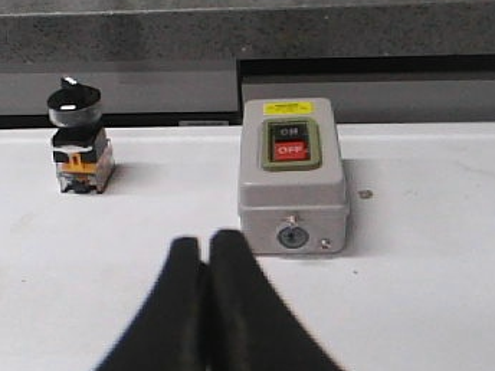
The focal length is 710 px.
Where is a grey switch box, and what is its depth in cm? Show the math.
Location: (294, 204)
Edges: (239, 176), (344, 176)
Span in pixels = 344 − 239 = 105 px
Physical span ≈ 5.6 cm
Distance from the camera = focal length × physical span / span in pixels = 710 × 5.6 / 105 = 37.9 cm
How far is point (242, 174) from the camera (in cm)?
38.5
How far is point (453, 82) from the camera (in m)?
0.51
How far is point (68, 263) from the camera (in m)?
0.40
